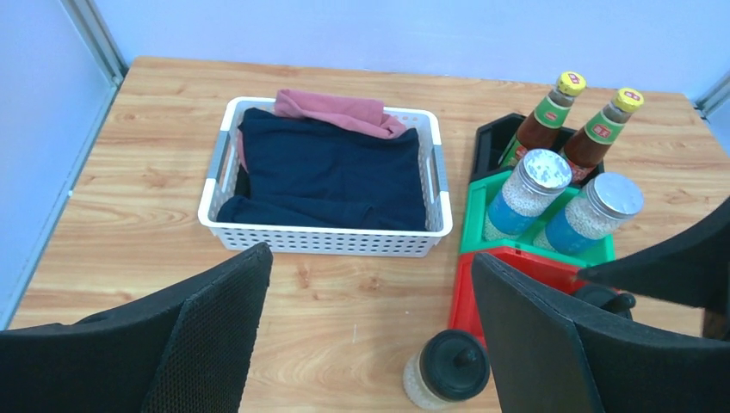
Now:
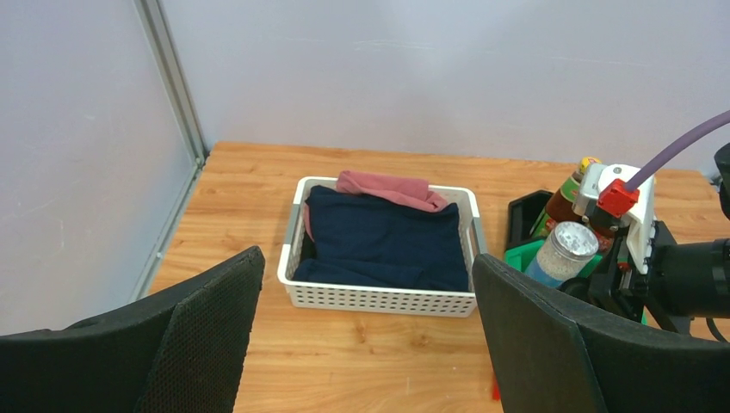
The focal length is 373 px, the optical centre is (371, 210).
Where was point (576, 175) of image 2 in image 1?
[553, 94]
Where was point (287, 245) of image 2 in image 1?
[210, 180]
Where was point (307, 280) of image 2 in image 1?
[234, 220]
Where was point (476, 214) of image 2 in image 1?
[437, 141]
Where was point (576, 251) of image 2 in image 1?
[546, 183]
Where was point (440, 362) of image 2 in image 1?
[391, 306]
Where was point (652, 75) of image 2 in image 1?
out of view
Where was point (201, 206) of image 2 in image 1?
[116, 135]
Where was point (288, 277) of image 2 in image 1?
[213, 218]
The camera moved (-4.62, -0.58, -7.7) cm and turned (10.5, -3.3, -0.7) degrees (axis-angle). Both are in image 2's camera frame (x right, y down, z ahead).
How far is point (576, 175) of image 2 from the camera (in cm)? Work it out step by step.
Same point in image 1: (553, 94)
Lens distortion: small
Corrected for the turn = (553, 94) rotated by (-10.5, 3.3, 0.7) degrees = (574, 166)
Shift in y = 166 - 175 = -9 px, too small to triangulate
Estimated depth ≈ 55.1 cm
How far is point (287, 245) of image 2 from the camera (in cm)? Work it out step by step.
Same point in image 1: (210, 180)
Lens distortion: small
Corrected for the turn = (210, 180) rotated by (-10.5, 3.3, 0.7) degrees = (235, 247)
Shift in x = 235 - 287 = -52 px
Pixels from centre = 235 - 371 = -136 px
Depth = (focal length × move right - pixels from centre × move ahead) / shift = (373 × (-4.62) - (-136) × (-7.7)) / (-52) = (-1723.26 - 1047.2) / (-52) = -2770.46 / (-52) = 53.3 cm
